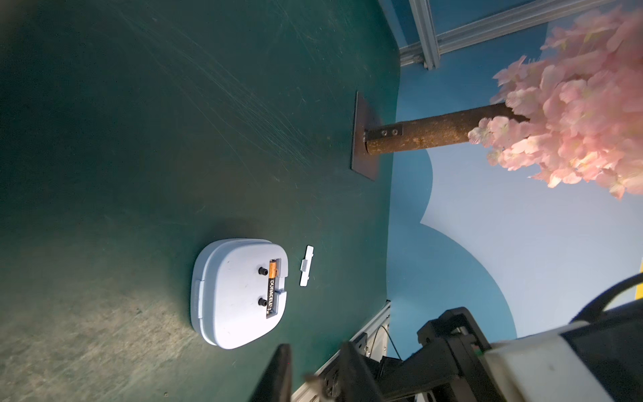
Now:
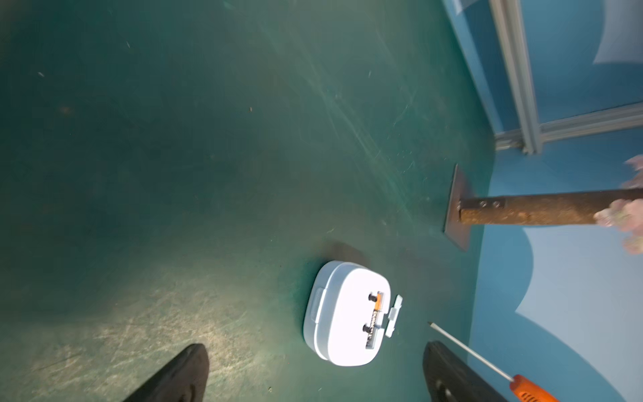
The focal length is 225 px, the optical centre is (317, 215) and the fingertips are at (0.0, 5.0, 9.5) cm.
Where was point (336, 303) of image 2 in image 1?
[215, 293]
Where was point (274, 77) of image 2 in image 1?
out of view
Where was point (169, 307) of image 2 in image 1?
out of view
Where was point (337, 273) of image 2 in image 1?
[213, 259]
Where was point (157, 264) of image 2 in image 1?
out of view
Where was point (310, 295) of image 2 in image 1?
[191, 289]
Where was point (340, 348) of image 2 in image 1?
[234, 332]
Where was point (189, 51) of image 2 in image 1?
out of view
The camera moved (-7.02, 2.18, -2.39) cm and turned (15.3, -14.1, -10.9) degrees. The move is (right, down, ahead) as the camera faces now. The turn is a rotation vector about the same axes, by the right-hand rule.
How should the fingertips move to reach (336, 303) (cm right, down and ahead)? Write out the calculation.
Match in image 1: (215, 293)
Lens distortion: small
Without the rotation = (215, 293) rotated by (-15.3, 14.1, 10.9) degrees = (249, 340)
Parallax in x = 249 − 336 = -87 px
Pixels from centre = 249 − 317 = -68 px
Depth = (focal length × move right − pixels from centre × move ahead) / parallax = (225 × (-7.02) − (-68) × (-2.39)) / (-87) = (-1579.5 − 162.52) / (-87) = -1742.02 / (-87) = 20.0 cm
Right of the camera ≈ 1.7 cm
Down from the camera ≈ 7.3 cm
From the fingertips = (right, down, depth) − fingertips = (1.7, 7.3, 20.0) − (0.0, 5.0, 9.5) = (1.7, 2.3, 10.5) cm
If I closed now, would that point be between the fingertips? no
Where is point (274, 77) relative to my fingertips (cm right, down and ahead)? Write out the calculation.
Match in image 1: out of view, so can't triangulate
Estimated depth ≈ 19.5 cm
Right of the camera ≈ -3.8 cm
Down from the camera ≈ -11.3 cm
From the fingertips = (right, down, depth) − fingertips = (-3.8, -11.3, 19.5) − (0.0, 5.0, 9.5) = (-3.8, -16.3, 10.0) cm
If I closed now, would that point be between the fingertips? no
